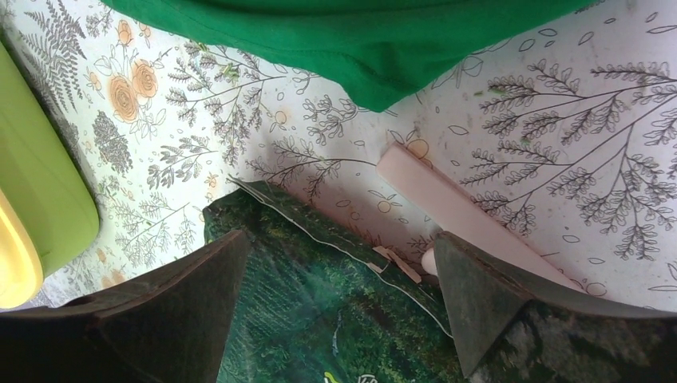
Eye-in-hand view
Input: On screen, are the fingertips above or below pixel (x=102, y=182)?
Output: below
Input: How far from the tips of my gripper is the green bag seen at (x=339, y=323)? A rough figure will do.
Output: roughly 6 cm
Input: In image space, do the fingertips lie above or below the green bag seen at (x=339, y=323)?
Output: above
